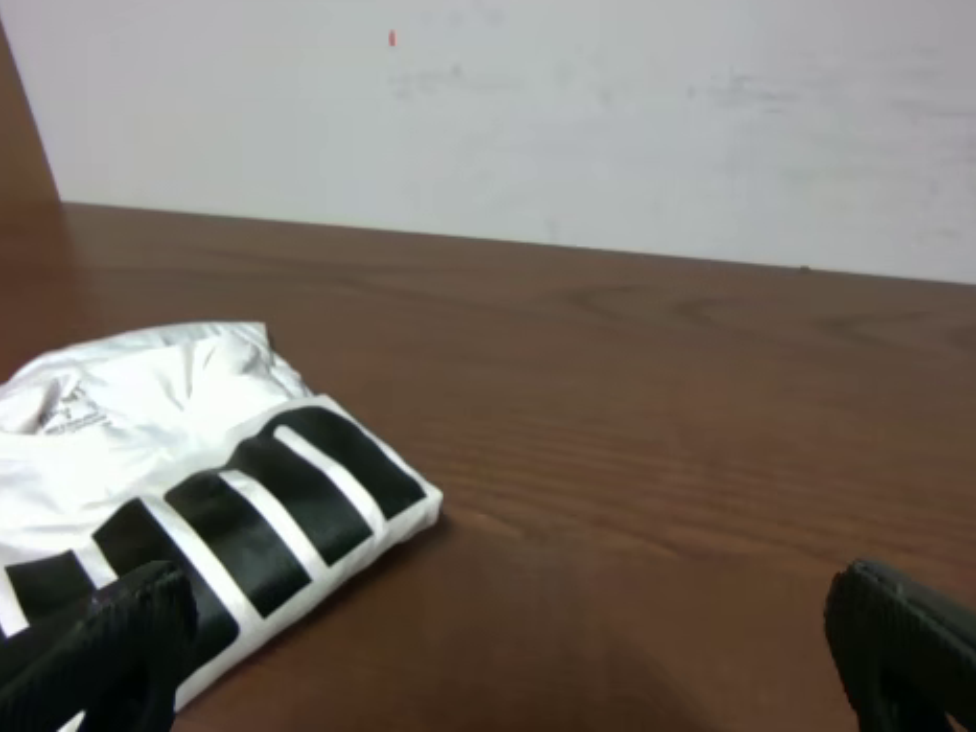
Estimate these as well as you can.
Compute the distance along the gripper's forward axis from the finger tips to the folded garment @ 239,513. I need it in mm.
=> Roughly 137 mm.
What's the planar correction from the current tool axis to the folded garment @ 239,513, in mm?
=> Left: 106 mm, then down: 97 mm.
